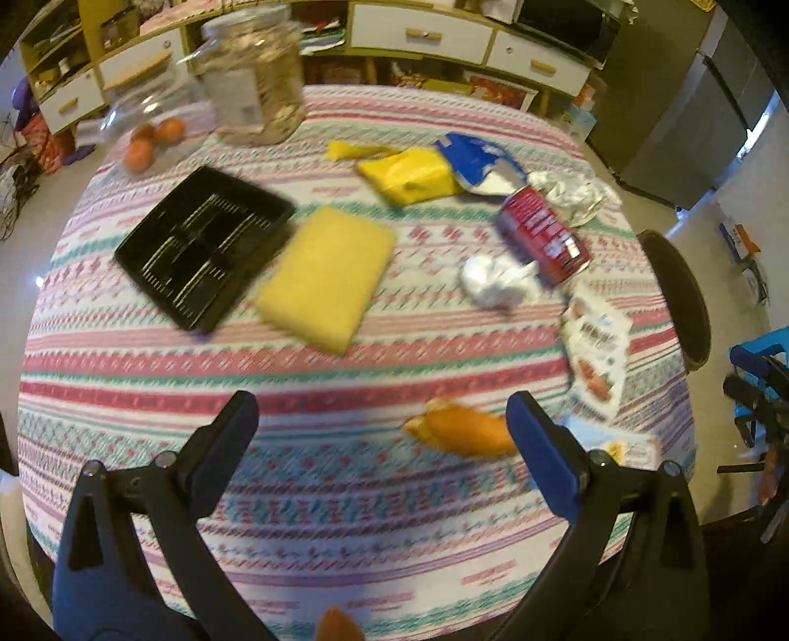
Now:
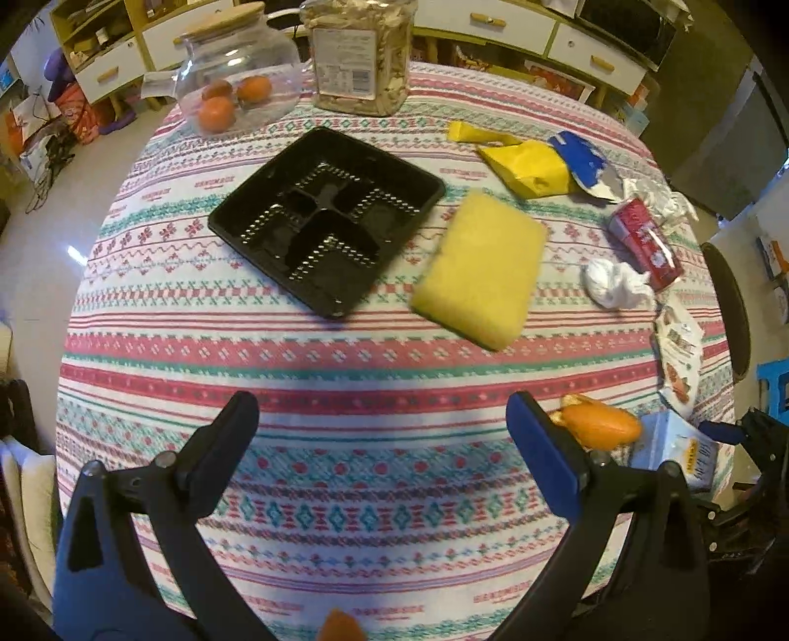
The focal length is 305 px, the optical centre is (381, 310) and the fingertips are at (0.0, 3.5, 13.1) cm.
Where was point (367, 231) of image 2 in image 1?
[231, 255]
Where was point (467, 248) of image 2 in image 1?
[306, 261]
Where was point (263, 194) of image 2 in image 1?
[158, 231]
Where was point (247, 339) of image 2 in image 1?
[143, 353]
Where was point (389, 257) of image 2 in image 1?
[250, 275]
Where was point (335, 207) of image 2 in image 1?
[202, 238]
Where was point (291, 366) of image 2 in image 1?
[170, 375]
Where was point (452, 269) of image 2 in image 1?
[289, 282]
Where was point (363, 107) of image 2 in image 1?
[256, 138]
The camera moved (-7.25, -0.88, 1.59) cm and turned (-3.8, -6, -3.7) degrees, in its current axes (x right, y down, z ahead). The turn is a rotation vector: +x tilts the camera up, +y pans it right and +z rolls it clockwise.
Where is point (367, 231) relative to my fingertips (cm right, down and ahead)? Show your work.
In image 1: (231, 255)
Lens distortion: too large to triangulate
Estimated depth: about 17.6 cm
Right of the camera = (x - centre x) * depth / focal length = (367 - 381) * 17.6 / 305 = -0.8 cm
Down from the camera = (y - centre y) * depth / focal length = (231 - 310) * 17.6 / 305 = -4.6 cm
Offset = (right, down, depth) - fingertips = (-0.8, -4.6, 17.6) - (0.0, 3.5, 13.1) = (-0.8, -8.1, 4.5) cm
Would the fingertips close on that exact spot? no
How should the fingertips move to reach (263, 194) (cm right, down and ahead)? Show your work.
In image 1: (158, 231)
Lens distortion: too large to triangulate
Estimated depth: about 18.7 cm
Right of the camera: about -8.1 cm
Down from the camera: about -7.9 cm
Offset = (right, down, depth) - fingertips = (-8.1, -7.9, 18.7) - (0.0, 3.5, 13.1) = (-8.1, -11.4, 5.6) cm
Would the fingertips close on that exact spot? no
